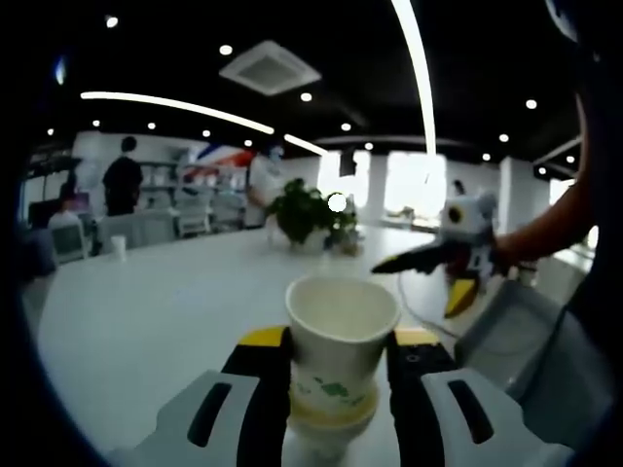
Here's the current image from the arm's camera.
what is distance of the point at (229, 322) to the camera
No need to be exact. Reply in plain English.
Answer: From the lens, the point at (229, 322) is about 34 cm away.
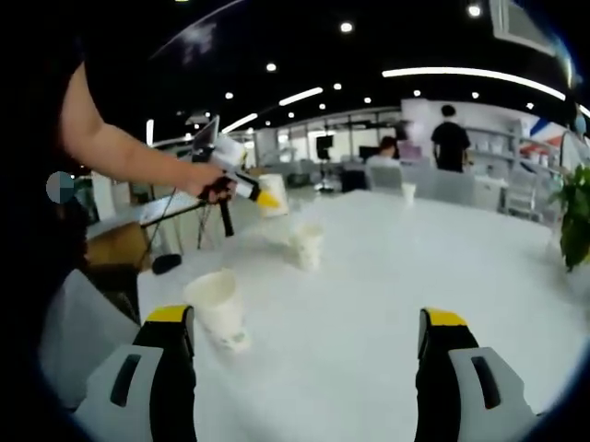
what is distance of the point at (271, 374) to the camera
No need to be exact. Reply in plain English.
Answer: From the lens, the point at (271, 374) is about 19 cm away.
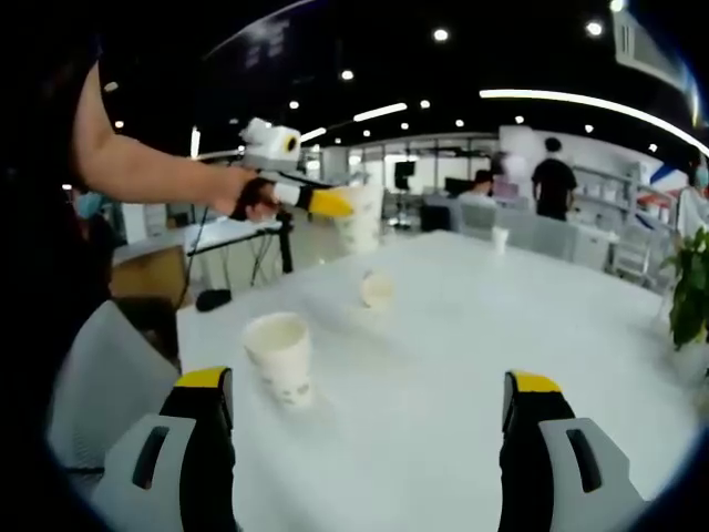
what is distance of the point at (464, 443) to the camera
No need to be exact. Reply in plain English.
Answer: From the lens, the point at (464, 443) is about 18 cm away.
